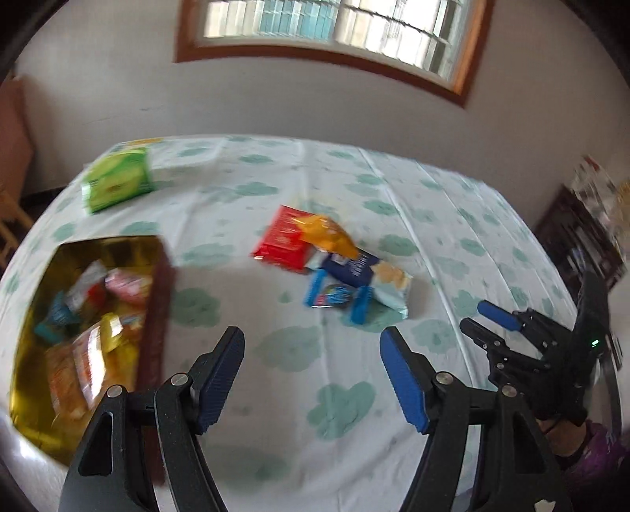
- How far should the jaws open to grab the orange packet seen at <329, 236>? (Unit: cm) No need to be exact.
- 4 centimeters.
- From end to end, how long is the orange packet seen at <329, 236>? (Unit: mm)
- 87 millimeters.
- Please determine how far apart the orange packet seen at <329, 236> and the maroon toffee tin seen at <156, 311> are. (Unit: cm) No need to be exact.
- 19 centimeters.
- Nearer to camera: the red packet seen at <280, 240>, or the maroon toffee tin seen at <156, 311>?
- The maroon toffee tin.
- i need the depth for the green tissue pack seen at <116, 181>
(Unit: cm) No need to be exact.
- 28 centimeters.
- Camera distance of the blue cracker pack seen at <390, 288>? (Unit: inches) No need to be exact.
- 10 inches.
